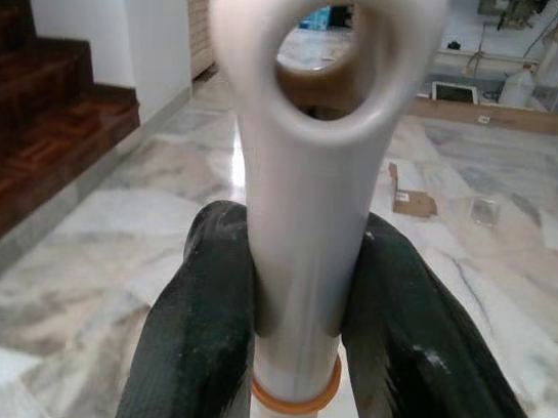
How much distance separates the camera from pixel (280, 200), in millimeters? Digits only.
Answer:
64
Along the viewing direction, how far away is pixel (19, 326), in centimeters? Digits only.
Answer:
91
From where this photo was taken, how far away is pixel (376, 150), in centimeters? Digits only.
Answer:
6
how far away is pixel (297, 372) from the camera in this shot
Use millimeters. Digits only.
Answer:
93
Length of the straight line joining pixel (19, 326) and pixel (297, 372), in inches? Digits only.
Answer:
40
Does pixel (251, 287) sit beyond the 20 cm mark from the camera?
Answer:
Nope
